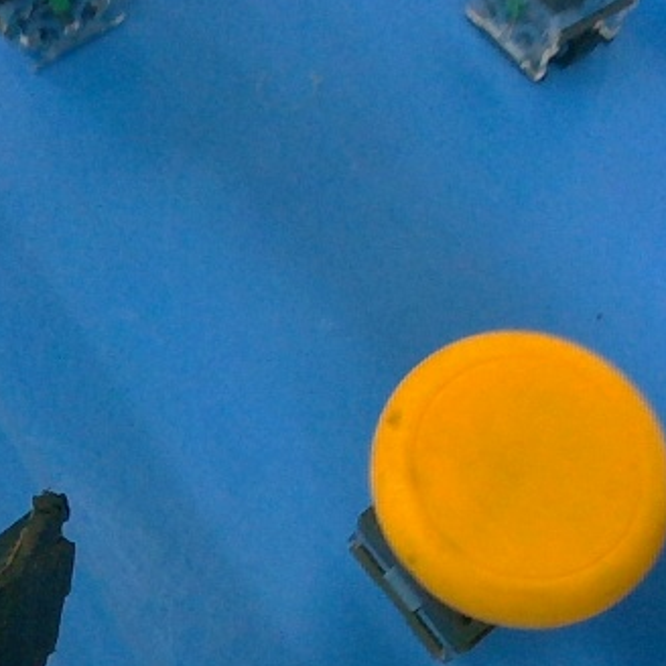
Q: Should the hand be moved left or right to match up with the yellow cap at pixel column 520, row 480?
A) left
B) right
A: B
